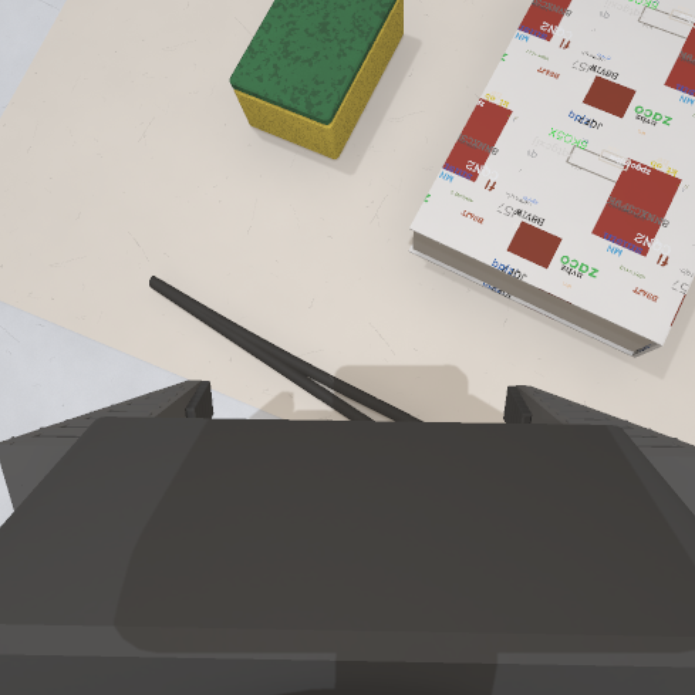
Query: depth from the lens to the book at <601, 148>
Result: I'd estimate 26.4 centimeters.
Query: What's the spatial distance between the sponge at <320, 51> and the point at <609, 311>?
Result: roughly 19.5 centimeters
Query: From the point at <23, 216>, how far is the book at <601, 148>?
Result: ~32.5 centimeters
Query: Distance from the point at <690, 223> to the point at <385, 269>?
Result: Around 14.8 centimeters, point to point.
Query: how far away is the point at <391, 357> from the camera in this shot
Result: Somewhere near 28.6 centimeters.
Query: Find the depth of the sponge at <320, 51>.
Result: Looks like 28.0 centimeters.
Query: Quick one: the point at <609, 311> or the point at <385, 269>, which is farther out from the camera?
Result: My answer is the point at <385, 269>.
